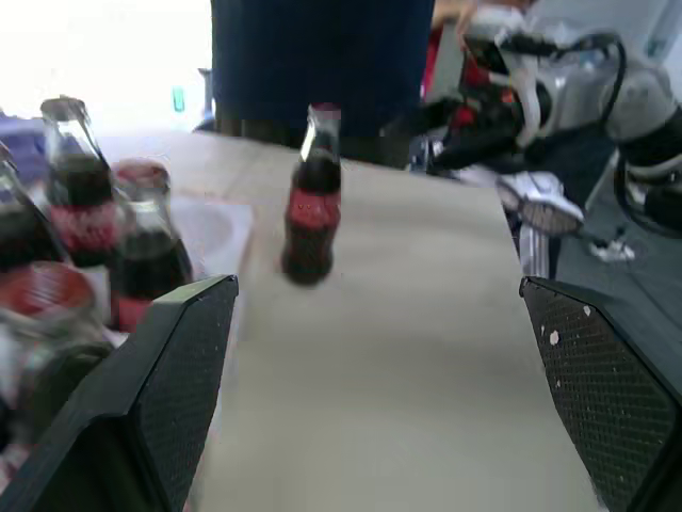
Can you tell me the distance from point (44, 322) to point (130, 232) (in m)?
0.088

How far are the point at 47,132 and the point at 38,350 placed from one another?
0.650ft

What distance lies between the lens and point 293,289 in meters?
0.427

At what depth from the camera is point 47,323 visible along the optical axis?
148 millimetres

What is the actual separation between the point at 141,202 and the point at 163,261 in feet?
0.126

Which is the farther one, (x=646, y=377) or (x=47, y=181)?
(x=47, y=181)

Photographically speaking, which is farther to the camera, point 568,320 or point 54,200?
point 54,200

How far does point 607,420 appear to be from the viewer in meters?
0.070

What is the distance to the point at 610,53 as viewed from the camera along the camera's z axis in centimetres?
33.7

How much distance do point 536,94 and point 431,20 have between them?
1.603 feet

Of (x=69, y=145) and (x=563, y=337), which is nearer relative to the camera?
(x=563, y=337)

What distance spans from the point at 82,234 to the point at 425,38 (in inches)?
26.12

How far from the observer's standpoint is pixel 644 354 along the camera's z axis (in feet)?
0.209

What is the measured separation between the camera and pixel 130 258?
0.232 metres

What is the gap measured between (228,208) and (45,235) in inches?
5.53

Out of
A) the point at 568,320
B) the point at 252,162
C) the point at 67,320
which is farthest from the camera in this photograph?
the point at 252,162

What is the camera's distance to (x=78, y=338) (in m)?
0.160

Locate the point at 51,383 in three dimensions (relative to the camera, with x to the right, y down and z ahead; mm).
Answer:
(-109, 47, 156)

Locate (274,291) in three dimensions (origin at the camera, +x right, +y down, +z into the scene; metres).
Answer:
(-0.067, 0.034, 0.420)

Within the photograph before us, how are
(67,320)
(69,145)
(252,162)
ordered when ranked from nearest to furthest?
1. (67,320)
2. (69,145)
3. (252,162)

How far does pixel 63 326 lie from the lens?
0.503 feet

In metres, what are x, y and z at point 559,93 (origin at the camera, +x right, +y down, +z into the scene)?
(0.178, -0.134, 0.338)

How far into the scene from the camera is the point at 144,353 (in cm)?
6.4
